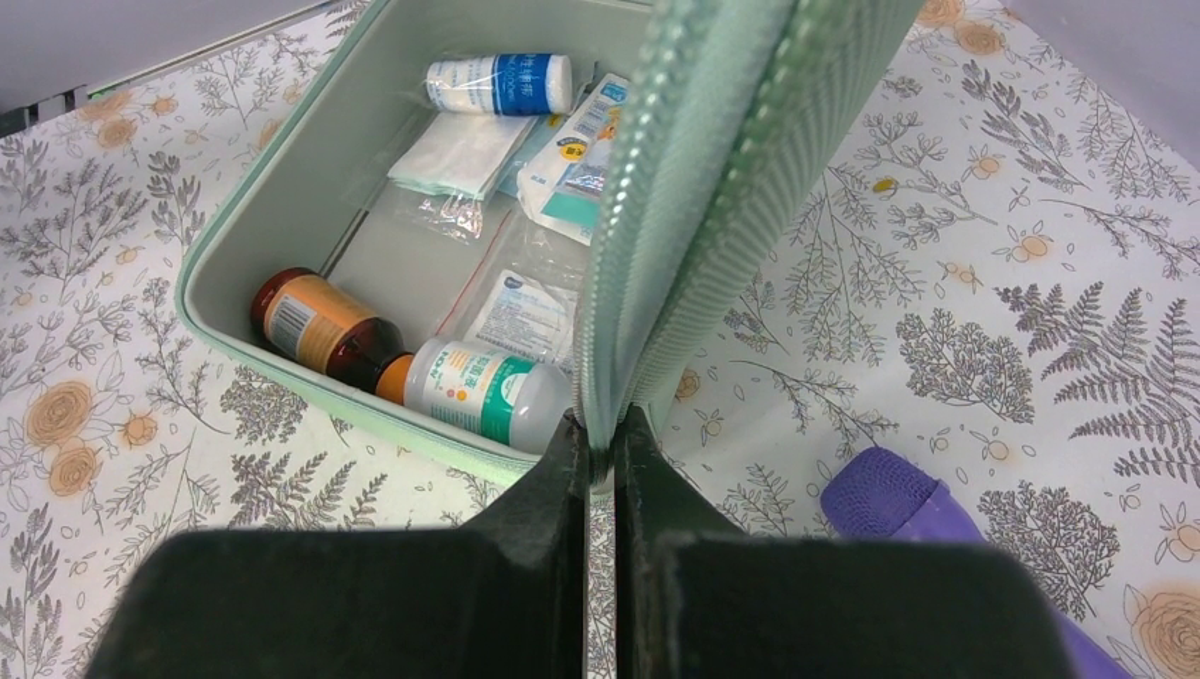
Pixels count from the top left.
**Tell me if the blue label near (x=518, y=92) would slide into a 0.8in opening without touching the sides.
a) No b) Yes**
a

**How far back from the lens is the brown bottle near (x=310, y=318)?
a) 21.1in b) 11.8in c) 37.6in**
b

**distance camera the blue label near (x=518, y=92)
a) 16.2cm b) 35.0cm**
b

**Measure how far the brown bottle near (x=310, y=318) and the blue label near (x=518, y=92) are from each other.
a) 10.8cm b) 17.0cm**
b

